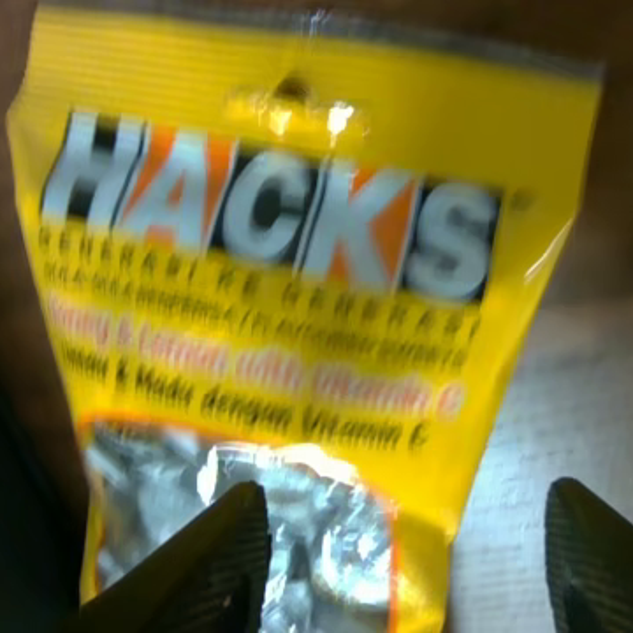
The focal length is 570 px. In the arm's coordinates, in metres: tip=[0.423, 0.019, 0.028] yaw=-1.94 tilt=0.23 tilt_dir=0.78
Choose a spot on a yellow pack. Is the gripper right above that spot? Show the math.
Yellow pack: pixel (301, 174)
Where the gripper would land: (415, 469)
Error right in the picture: about -0.021 m
Error up in the picture: about 0.054 m
Picture right, in the arm's axes = (cos(yaw), sin(yaw)) = (cos(-1.94), sin(-1.94)) = (-0.361, -0.933)
Picture up, in the arm's axes = (-sin(yaw), cos(yaw)) = (0.933, -0.361)
Move = error right * picture right + error up * picture up = -0.021 * (-0.361, -0.933) + 0.054 * (0.933, -0.361) = (0.058, 0.000) m
Target = tip + move = (0.423, 0.019) + (0.058, 0.000) = (0.481, 0.019) m
Distance to move = sqrt(0.058^2 + 0.000^2) = 0.058 m
Lined up (within 0.02 m)? 0.058 >= 0.02, so no
